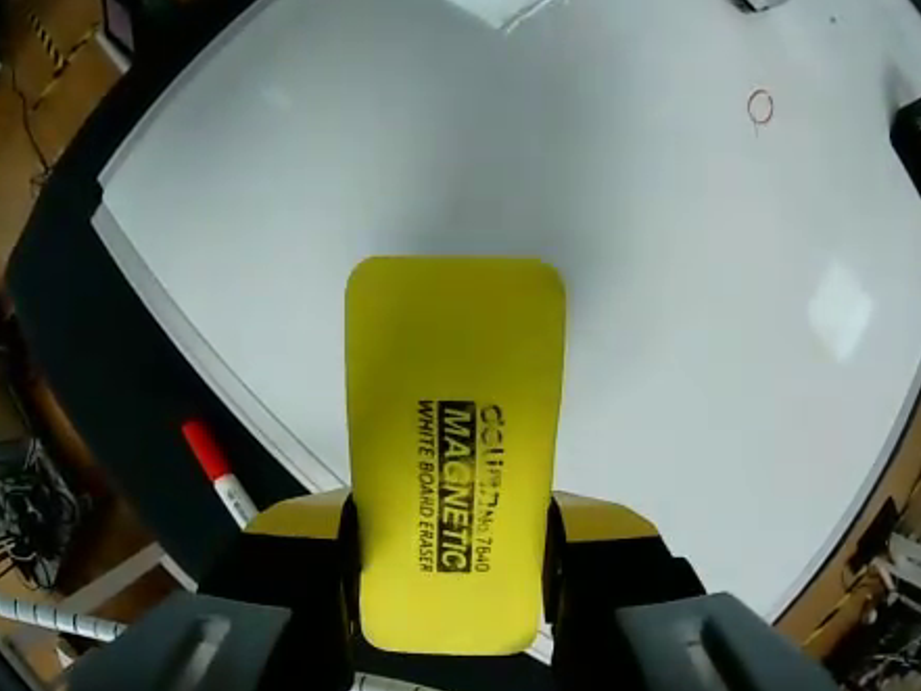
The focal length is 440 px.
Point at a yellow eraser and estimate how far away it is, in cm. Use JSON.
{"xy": [456, 339], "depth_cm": 9.5}
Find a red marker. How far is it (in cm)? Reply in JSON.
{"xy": [197, 433], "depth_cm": 21.6}
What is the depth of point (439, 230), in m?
0.222
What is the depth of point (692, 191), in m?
0.220
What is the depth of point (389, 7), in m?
0.231
